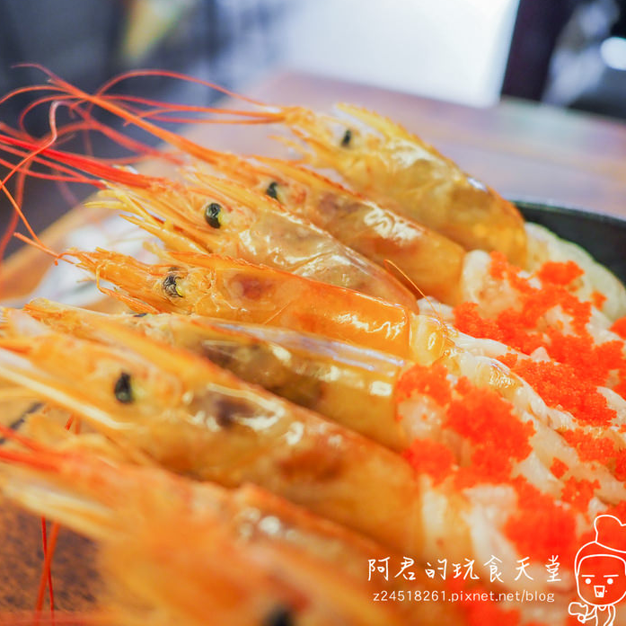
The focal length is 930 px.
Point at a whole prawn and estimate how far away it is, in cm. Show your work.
Position in the image: (248, 233)
Endpoints: (107, 191), (413, 298)
Size in the image = √((413 - 107)² + (298 - 191)²) = 324 px
Actual size ≈ 7.1 cm
Depth = focal length · actual size / size in the image = 930 · 7.1 / 324 = 20.4 cm
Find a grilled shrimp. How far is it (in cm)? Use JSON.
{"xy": [262, 442], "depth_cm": 15.4}
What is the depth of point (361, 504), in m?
0.16
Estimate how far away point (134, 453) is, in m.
0.15
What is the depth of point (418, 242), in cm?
21.5
